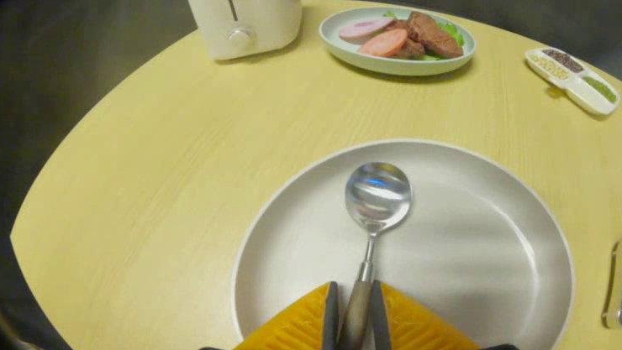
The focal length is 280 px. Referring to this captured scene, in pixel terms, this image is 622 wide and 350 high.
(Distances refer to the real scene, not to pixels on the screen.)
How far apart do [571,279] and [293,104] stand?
0.301 meters

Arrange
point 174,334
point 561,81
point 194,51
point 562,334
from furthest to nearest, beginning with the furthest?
point 194,51, point 561,81, point 174,334, point 562,334

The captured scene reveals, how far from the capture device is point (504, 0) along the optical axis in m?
0.346

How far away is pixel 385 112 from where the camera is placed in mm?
255

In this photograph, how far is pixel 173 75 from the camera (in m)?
0.384

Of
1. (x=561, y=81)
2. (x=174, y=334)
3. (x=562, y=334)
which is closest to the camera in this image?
(x=562, y=334)

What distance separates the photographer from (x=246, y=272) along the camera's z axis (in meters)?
0.154

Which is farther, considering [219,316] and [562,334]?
[219,316]

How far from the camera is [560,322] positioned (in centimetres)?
8.7

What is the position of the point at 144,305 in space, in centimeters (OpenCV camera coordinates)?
(-14.7, 12.2, 17.6)

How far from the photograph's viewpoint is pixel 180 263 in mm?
194

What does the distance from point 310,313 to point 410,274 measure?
78mm

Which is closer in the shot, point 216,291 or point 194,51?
point 216,291

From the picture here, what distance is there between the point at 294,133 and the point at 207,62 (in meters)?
0.261

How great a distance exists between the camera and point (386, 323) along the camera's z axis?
9.8 centimetres

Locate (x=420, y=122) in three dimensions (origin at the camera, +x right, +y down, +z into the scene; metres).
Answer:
(0.101, -0.058, 0.240)

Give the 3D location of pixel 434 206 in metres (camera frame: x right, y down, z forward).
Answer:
(0.086, 0.026, 0.179)

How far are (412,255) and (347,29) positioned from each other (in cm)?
36.3

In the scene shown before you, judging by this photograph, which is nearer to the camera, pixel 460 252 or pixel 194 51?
pixel 460 252

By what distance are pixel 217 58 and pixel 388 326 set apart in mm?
413

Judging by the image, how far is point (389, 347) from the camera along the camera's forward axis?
0.079 meters

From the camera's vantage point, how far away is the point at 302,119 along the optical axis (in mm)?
266

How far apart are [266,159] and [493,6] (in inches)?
22.88
